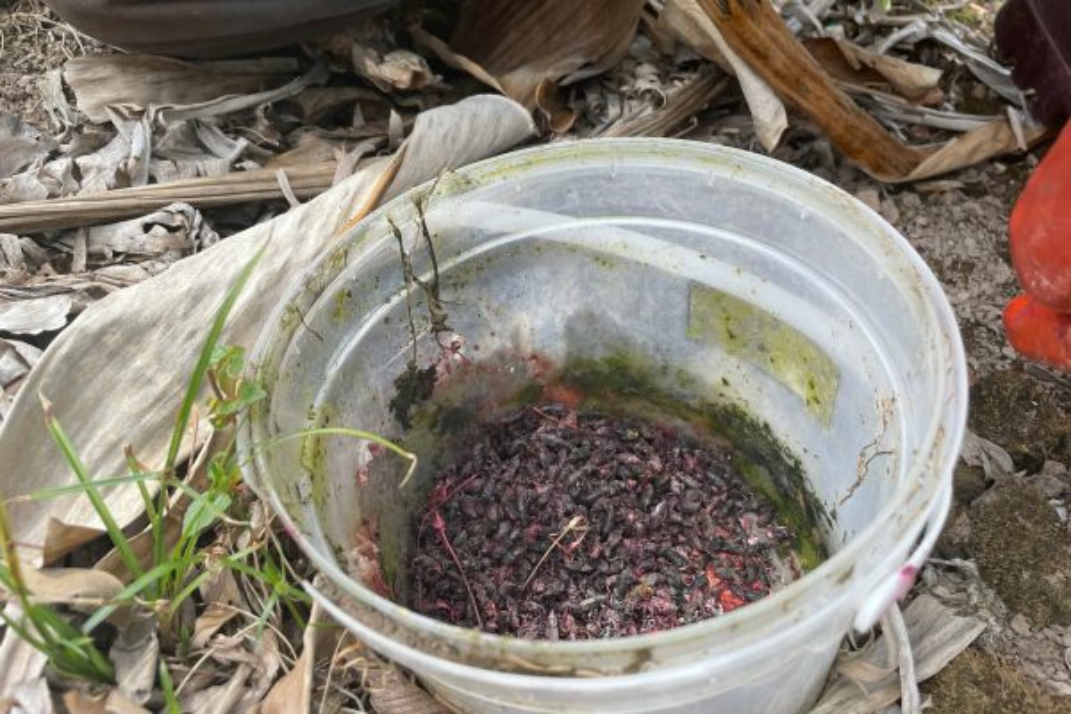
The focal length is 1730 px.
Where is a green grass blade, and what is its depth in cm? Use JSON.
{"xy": [197, 388], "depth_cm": 66.1}
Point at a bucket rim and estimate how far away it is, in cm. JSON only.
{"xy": [773, 604], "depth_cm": 59.1}
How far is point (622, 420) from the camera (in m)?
0.818
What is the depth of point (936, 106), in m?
0.914
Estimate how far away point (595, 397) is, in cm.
82.2
